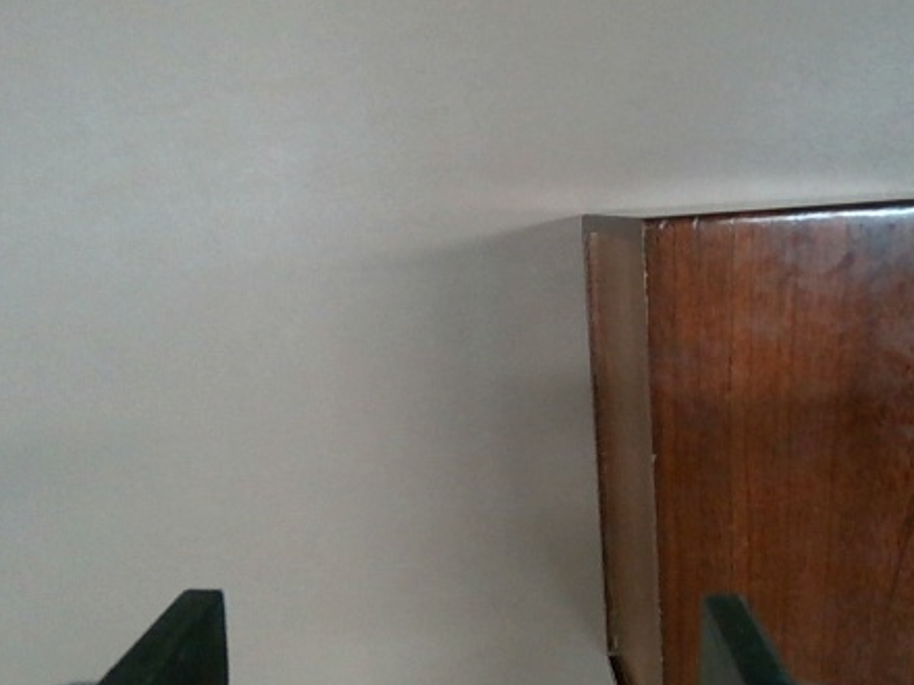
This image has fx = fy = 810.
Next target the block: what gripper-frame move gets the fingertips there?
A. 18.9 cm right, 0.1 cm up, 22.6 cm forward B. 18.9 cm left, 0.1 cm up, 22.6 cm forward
A
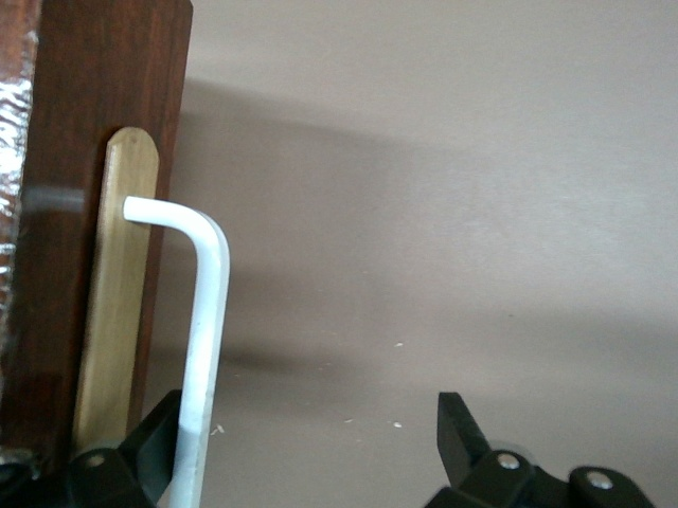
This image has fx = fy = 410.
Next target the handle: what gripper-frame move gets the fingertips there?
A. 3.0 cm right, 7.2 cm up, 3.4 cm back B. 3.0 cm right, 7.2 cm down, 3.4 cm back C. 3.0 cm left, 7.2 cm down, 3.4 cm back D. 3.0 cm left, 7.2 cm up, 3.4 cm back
D
